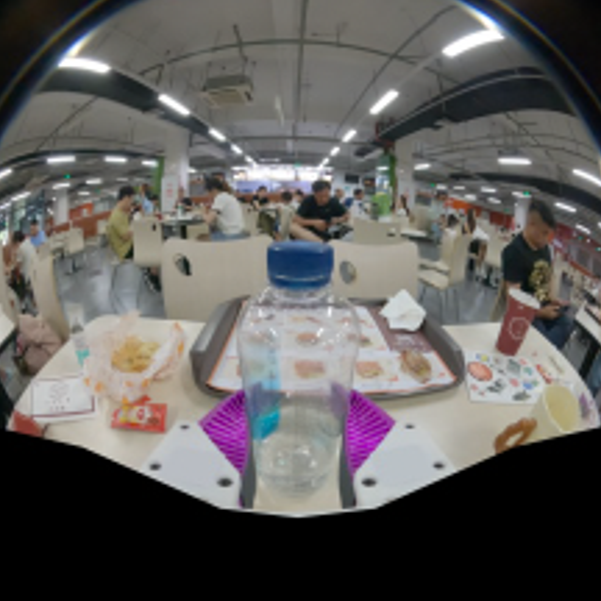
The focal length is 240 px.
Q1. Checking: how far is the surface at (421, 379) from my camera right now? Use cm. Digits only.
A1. 31.4

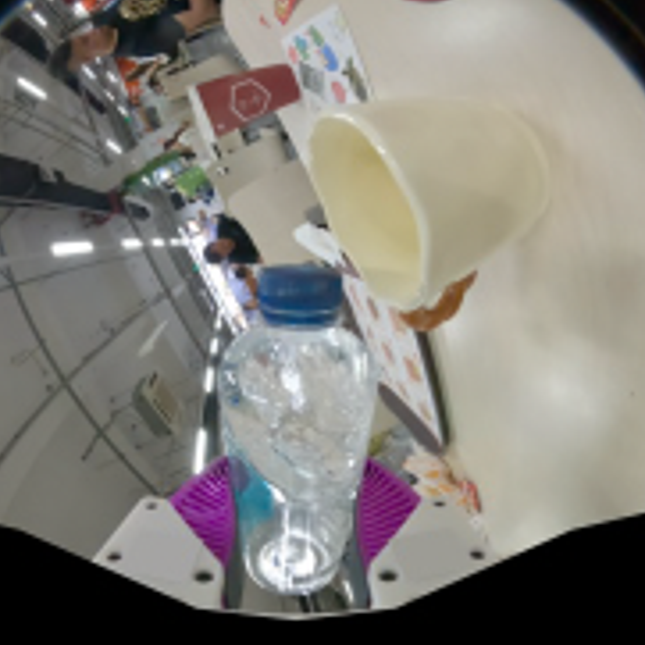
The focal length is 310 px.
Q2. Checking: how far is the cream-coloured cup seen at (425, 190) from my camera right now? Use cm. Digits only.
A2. 8.1

